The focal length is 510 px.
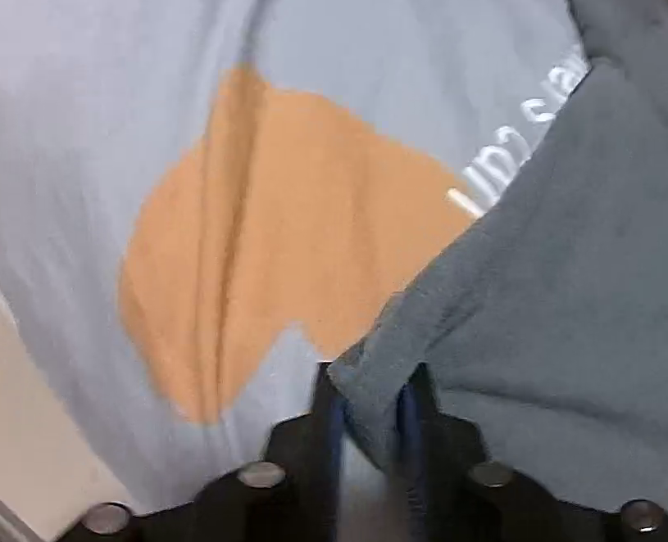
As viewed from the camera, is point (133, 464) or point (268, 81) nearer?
point (133, 464)

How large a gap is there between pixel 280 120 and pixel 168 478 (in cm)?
10.9

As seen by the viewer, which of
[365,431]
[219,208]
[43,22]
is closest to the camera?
[365,431]

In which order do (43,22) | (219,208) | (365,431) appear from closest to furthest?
(365,431) → (219,208) → (43,22)

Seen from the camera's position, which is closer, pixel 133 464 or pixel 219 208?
pixel 133 464

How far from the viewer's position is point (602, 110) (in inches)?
7.02

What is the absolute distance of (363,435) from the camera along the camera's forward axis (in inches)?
4.67

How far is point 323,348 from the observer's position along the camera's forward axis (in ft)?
0.416

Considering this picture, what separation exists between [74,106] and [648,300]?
207mm

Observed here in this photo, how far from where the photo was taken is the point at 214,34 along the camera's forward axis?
0.163 m

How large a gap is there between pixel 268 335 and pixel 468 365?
0.177 feet

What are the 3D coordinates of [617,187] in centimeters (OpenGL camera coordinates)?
(10.5, 3.0, -16.5)

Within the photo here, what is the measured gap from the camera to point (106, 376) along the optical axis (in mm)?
125

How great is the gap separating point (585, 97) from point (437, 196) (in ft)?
0.307

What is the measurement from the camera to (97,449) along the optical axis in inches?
4.70

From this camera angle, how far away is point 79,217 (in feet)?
0.451

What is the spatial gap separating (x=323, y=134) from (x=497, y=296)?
72 millimetres

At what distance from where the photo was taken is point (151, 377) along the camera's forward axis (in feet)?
0.411

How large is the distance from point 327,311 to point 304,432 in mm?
40

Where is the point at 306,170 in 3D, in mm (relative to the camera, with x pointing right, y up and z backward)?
(-8, 29, -146)

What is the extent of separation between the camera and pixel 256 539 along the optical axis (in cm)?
7.3

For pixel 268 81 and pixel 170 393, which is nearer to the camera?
pixel 170 393

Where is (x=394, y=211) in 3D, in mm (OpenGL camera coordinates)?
(17, 17, -143)
